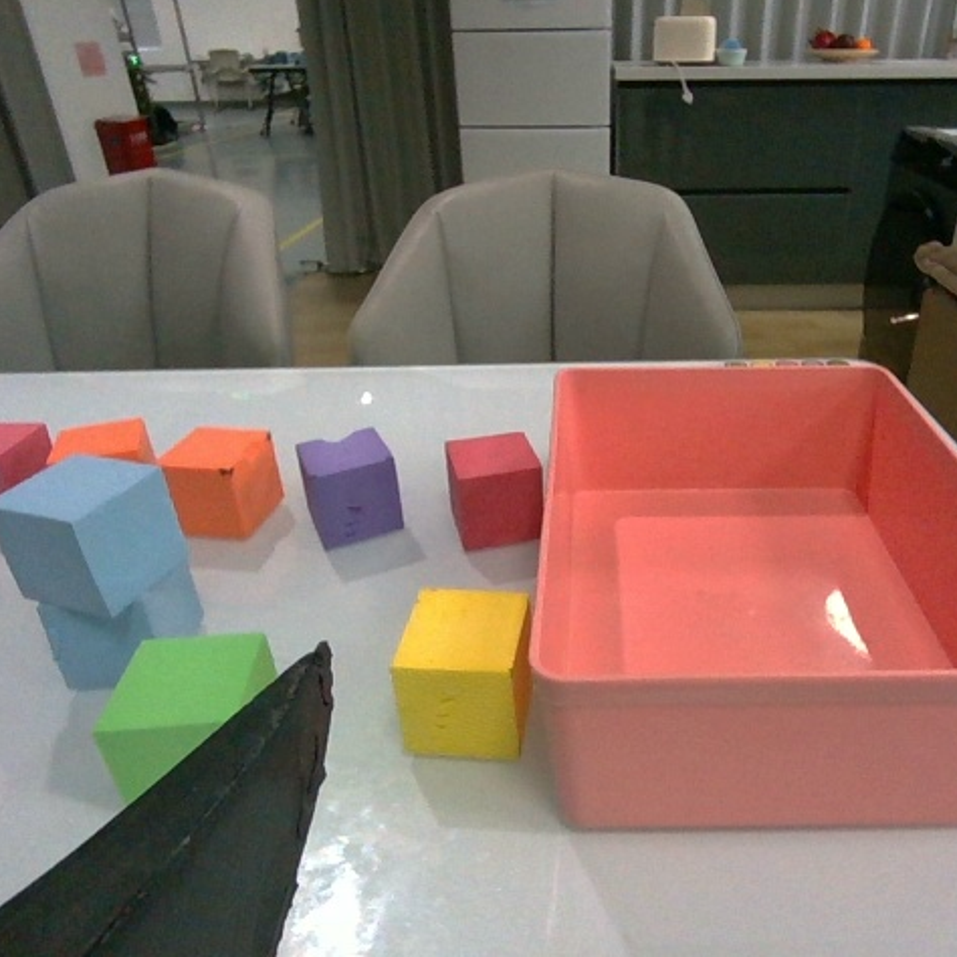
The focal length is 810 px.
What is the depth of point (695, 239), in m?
1.03
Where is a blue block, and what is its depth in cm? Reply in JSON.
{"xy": [87, 532], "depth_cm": 40.3}
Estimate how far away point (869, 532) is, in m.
0.59
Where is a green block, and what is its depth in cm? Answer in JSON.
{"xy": [182, 685], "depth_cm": 37.8}
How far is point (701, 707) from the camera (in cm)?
33.0
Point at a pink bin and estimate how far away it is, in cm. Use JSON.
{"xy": [788, 584], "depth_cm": 54.3}
